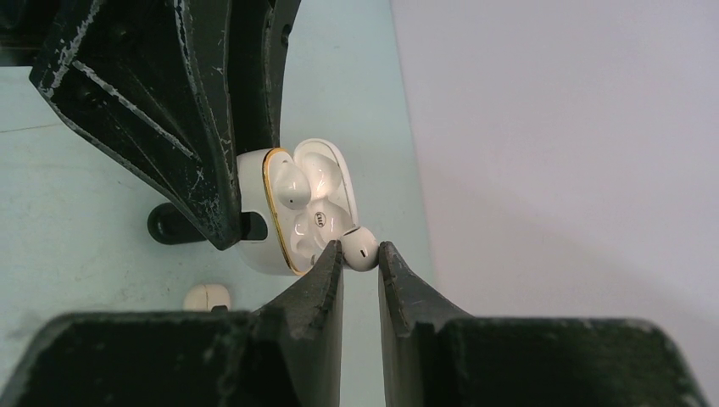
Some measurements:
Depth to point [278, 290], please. 43.9 cm
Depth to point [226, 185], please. 13.3 cm
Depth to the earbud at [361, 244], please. 14.0 cm
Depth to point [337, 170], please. 15.0 cm
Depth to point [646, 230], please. 57.1 cm
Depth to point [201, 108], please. 11.7 cm
